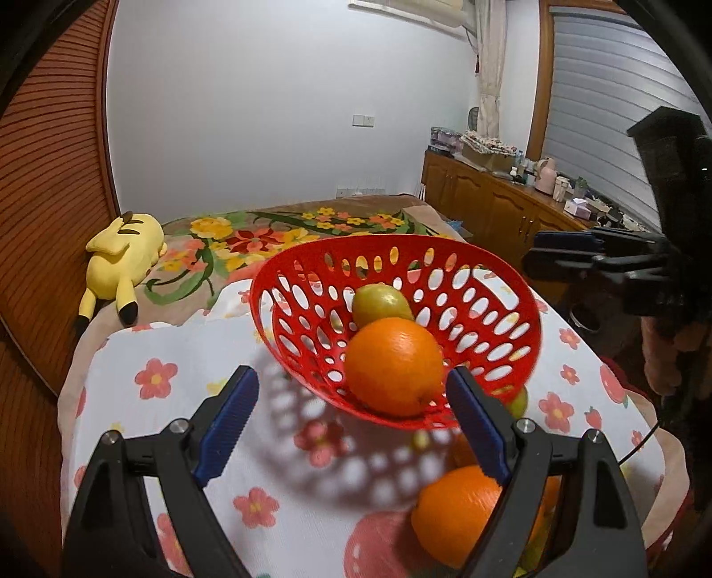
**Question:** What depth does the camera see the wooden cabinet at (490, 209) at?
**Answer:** Depth: 1555mm.

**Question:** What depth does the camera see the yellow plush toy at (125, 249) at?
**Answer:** Depth: 612mm.

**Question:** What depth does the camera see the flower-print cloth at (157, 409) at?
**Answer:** Depth: 196mm.

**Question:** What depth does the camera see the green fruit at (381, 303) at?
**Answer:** Depth: 264mm.

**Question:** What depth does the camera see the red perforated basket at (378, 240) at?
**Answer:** Depth: 312mm.

